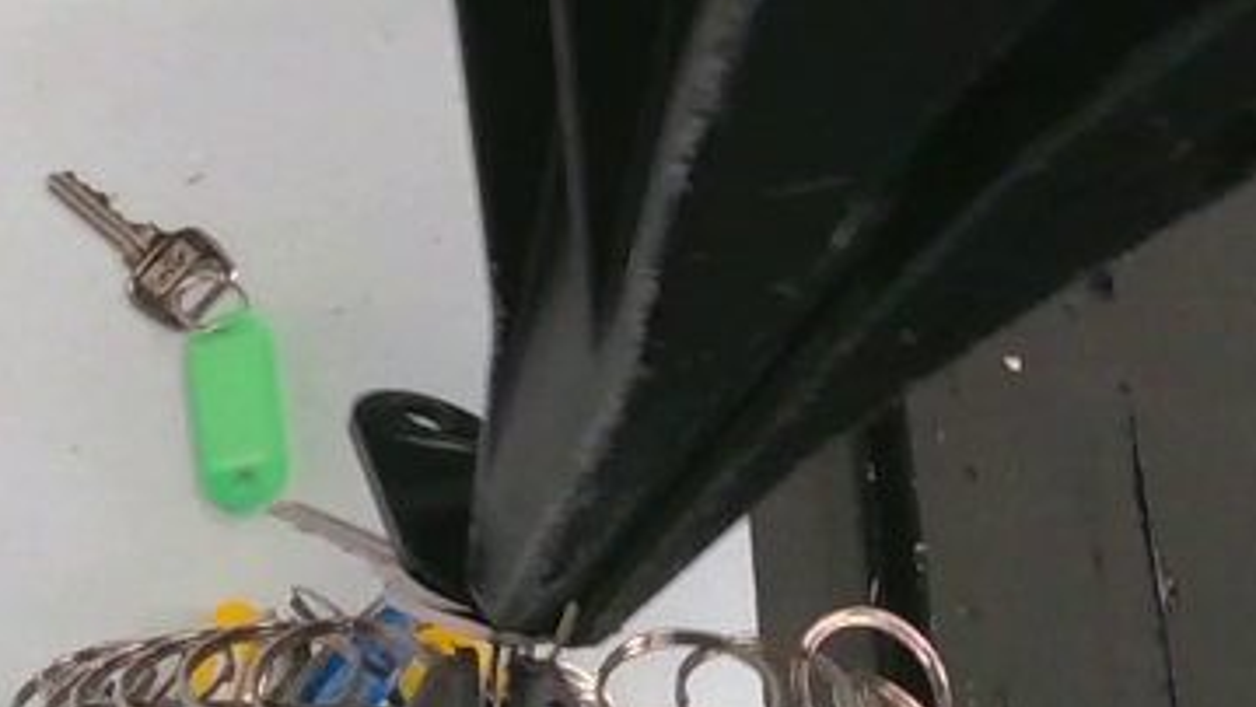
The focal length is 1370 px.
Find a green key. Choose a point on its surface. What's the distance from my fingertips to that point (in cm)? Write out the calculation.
Where the fingertips would meet: at (491, 674), depth ≈ 14.9 cm
Green key: at (236, 404), depth ≈ 33.0 cm
Forward = object depth - fingertip depth = 33.0 - 14.9 = 18.1 cm
Right of the fingertips ≈ -6.4 cm
Down from the fingertips ≈ -4.3 cm
Straight-line distance = sqrt(forward^2 + right^2 + down^2) = sqrt(18.1^2 + (-6.4)^2 + (-4.3)^2) = 19.7 cm
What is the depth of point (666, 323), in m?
0.10
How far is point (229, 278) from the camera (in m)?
0.34
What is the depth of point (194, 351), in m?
0.33
